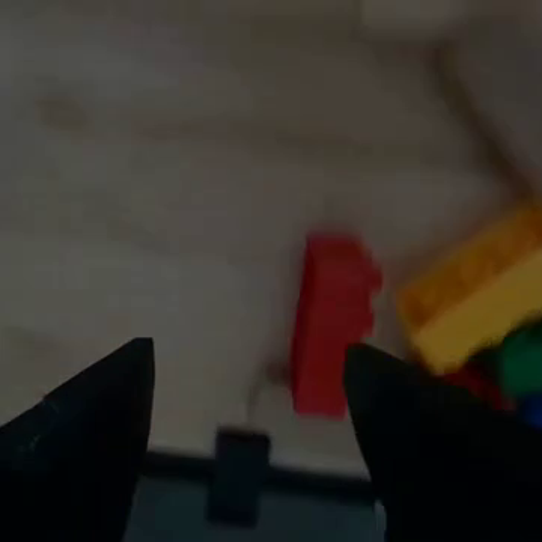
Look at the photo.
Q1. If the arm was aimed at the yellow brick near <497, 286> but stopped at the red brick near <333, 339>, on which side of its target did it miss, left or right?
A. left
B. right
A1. A. left

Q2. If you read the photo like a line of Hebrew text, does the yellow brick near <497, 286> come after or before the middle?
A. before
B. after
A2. A. before

